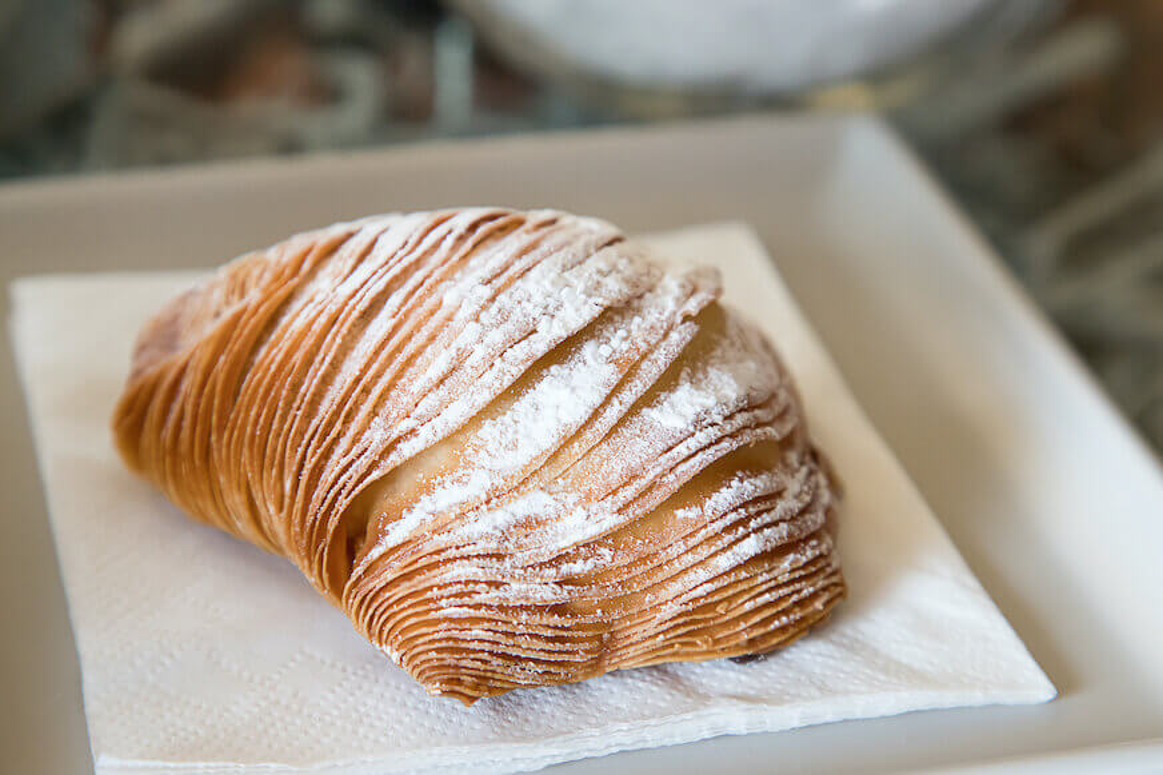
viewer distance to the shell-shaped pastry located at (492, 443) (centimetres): 26.0
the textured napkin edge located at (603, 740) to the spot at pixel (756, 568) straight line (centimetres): 3.2
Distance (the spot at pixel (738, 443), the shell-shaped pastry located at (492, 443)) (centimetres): 3.5
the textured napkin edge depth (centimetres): 25.7
